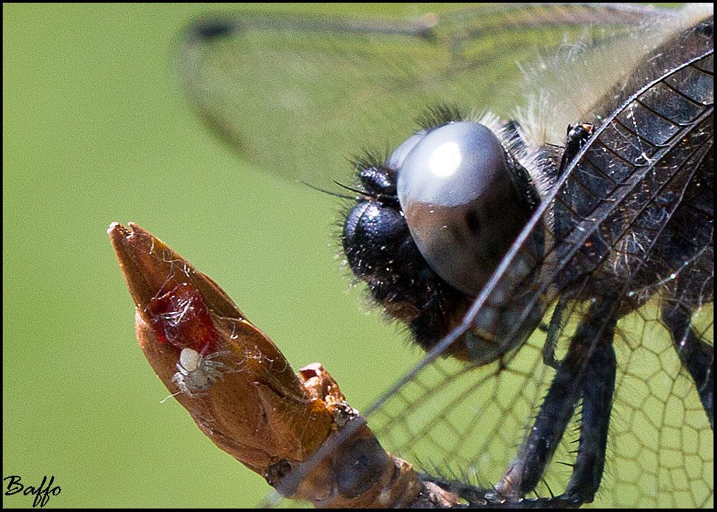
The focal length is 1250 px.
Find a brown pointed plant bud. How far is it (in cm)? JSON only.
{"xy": [254, 389], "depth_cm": 2.9}
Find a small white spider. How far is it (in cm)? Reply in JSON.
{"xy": [196, 371], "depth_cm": 2.9}
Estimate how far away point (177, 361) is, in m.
0.029
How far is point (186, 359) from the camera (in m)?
0.029
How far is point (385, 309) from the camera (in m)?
0.034
